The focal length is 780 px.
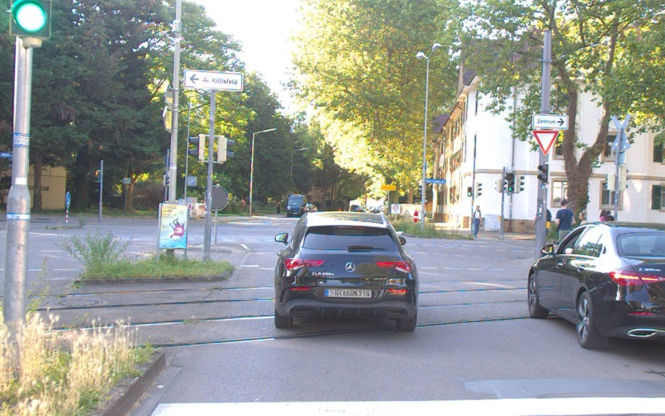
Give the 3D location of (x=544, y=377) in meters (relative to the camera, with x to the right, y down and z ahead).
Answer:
(1.96, 1.49, 7.17)

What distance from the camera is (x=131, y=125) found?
51556mm

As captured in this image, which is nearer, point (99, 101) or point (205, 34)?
point (99, 101)

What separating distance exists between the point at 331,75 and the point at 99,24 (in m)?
15.7

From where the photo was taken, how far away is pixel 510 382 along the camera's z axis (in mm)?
6826

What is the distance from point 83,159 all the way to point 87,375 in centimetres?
5501

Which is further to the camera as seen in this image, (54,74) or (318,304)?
(54,74)

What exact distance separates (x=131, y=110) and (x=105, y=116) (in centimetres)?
300

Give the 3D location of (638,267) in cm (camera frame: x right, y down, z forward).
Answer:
(315, 59, 794)

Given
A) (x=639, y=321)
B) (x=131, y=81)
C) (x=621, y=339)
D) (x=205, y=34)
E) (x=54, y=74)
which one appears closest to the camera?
(x=639, y=321)

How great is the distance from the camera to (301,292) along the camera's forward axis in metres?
8.81

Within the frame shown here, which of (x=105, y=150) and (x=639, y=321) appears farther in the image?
(x=105, y=150)

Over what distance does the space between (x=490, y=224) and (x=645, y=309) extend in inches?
1718

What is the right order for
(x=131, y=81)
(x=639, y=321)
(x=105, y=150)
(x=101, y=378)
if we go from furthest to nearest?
(x=131, y=81)
(x=105, y=150)
(x=639, y=321)
(x=101, y=378)

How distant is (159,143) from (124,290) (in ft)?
140

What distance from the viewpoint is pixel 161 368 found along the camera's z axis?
7.07 metres

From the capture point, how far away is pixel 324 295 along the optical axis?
874 centimetres

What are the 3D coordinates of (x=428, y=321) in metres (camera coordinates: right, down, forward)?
(1.33, 1.50, 10.82)

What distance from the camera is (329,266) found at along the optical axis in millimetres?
8779

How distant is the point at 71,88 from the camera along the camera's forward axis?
160 feet

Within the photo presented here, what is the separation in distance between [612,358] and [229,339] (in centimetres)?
421

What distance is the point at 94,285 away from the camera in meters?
13.7

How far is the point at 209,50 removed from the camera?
59489 mm
